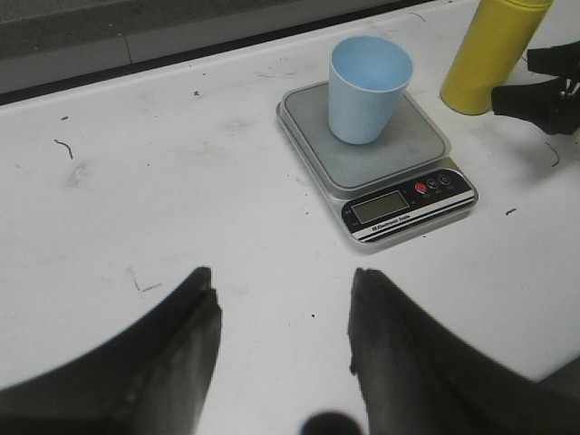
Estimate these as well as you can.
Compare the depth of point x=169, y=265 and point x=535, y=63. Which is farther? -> point x=535, y=63
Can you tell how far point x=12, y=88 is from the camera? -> roughly 19.7 inches
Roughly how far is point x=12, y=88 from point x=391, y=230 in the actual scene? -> roughly 17.3 inches
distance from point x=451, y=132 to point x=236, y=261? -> roughly 11.7 inches
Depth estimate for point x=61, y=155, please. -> roughly 18.3 inches
